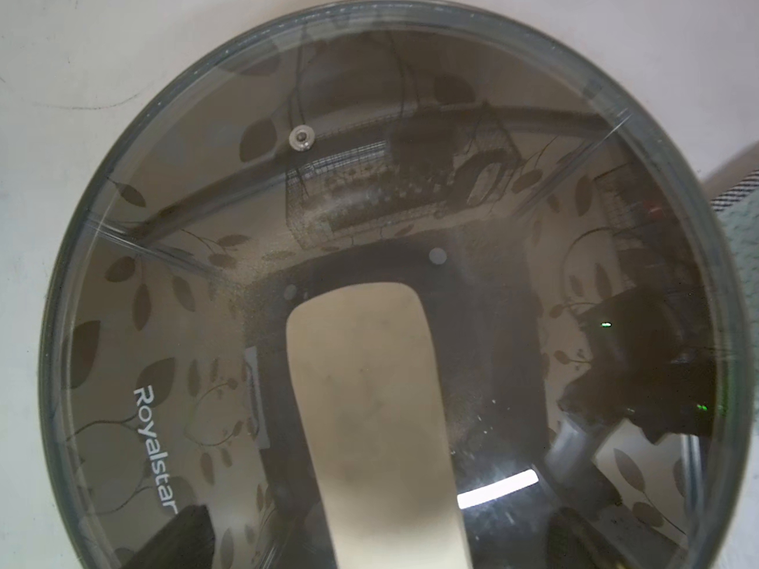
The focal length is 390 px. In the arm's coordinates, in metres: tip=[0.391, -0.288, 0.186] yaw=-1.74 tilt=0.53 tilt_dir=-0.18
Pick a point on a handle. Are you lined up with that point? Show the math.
Handle: at (368, 411)
Spot straight below the gripper: (380, 497)
Error right in the picture ≈ -0.003 m
Error up in the picture ≈ 0.023 m
Picture right, in the arm's axes = (cos(yaw), sin(yaw)) = (cos(-1.74), sin(-1.74)) = (-0.168, -0.986)
Picture up, in the arm's axes = (-sin(yaw), cos(yaw)) = (0.986, -0.168)
Move = error right · picture right + error up · picture up = -0.003 · (-0.168, -0.986) + 0.023 · (0.986, -0.168) = (0.023, -0.001) m
New position = tip + move = (0.391, -0.288) + (0.023, -0.001) = (0.414, -0.289) m
Length of the move = √(0.023² + (-0.001)²) = 0.023 m
Lined up (within 0.02 m)? 0.023 ≥ 0.02, so no
